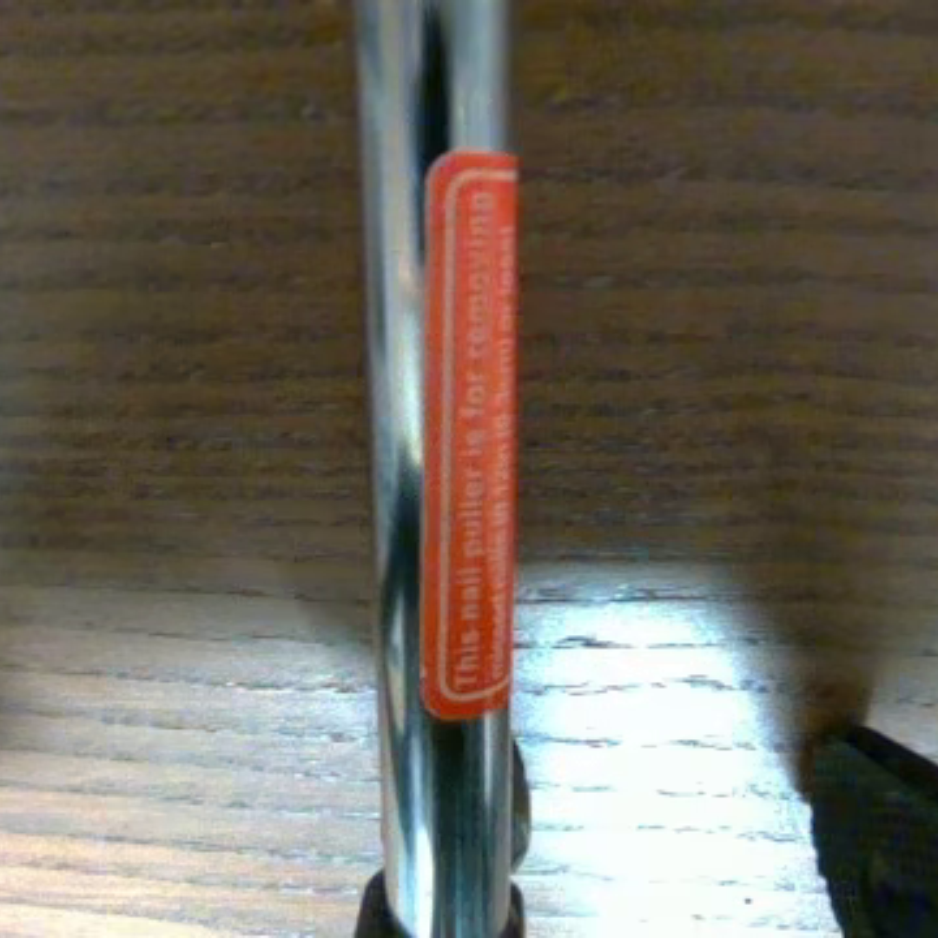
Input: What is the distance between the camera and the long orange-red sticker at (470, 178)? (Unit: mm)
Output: Roughly 50 mm from the viewpoint.
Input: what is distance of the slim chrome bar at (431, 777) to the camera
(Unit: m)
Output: Maybe 0.061 m.
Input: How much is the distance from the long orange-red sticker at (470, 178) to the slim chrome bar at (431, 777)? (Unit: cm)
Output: Around 4.1 cm, point to point.
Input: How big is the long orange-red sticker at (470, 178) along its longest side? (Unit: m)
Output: Estimated 0.037 m.
